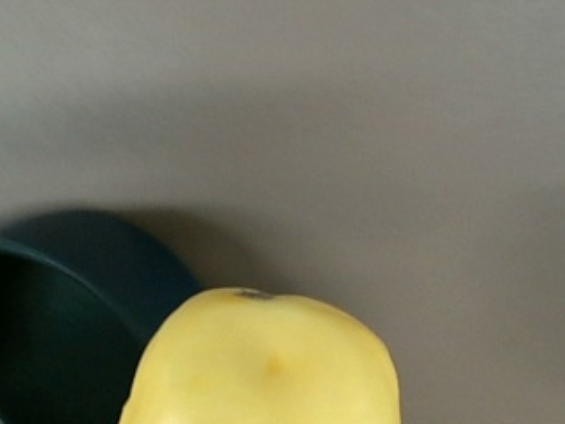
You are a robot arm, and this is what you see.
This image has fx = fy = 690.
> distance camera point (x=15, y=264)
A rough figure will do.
14 inches
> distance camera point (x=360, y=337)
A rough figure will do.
6 inches
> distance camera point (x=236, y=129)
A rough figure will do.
13 inches
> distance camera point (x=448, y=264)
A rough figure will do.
13 inches
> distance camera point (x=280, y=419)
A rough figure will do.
5 inches
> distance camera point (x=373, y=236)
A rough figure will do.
13 inches
